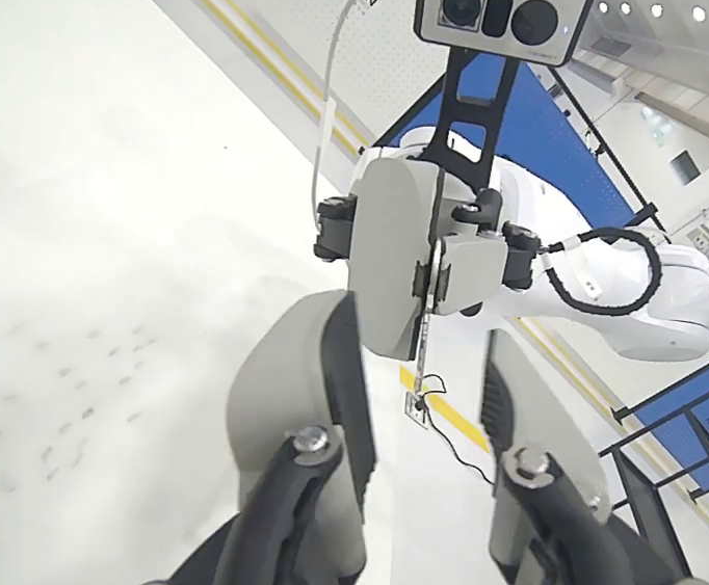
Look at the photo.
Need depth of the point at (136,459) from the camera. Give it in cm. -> 26.8
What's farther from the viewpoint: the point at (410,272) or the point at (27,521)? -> point at (27,521)
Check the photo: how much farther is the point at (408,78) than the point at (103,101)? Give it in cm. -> 235.6
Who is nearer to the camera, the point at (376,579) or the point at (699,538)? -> point at (376,579)
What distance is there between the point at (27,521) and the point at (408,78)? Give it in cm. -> 290.1
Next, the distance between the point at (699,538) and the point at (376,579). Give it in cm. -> 449.1
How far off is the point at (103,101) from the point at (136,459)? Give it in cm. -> 30.7
